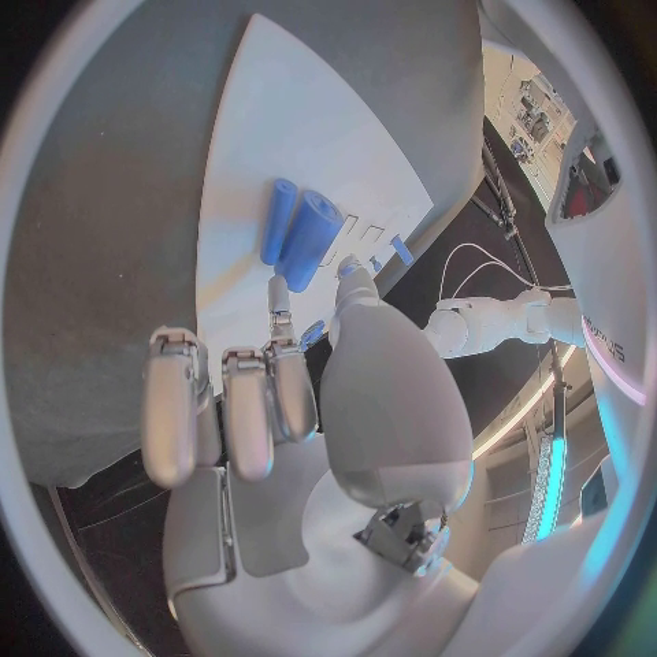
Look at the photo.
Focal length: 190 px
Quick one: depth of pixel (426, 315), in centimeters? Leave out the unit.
71.5
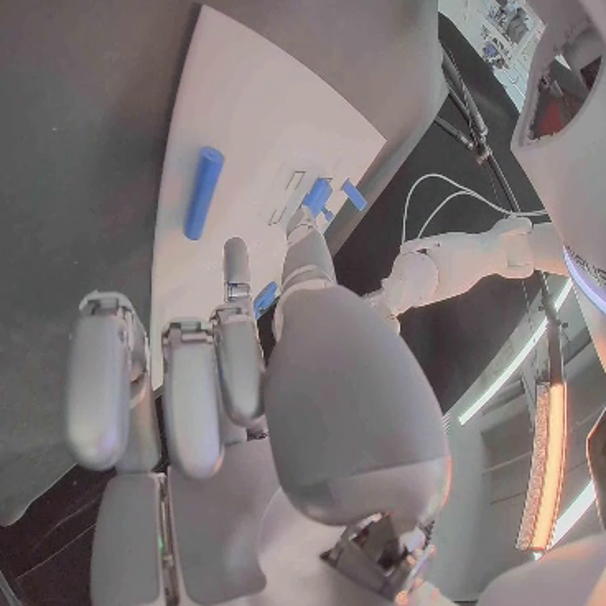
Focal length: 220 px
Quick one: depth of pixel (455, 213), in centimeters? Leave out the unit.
65.0
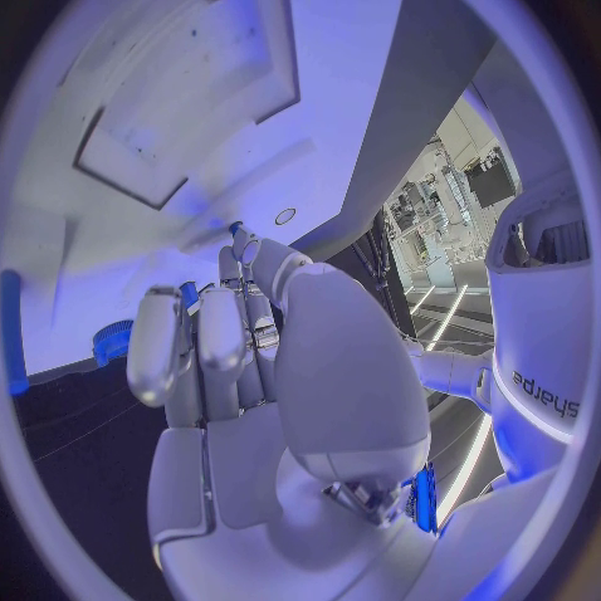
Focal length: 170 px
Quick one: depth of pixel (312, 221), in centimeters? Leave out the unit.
21.3
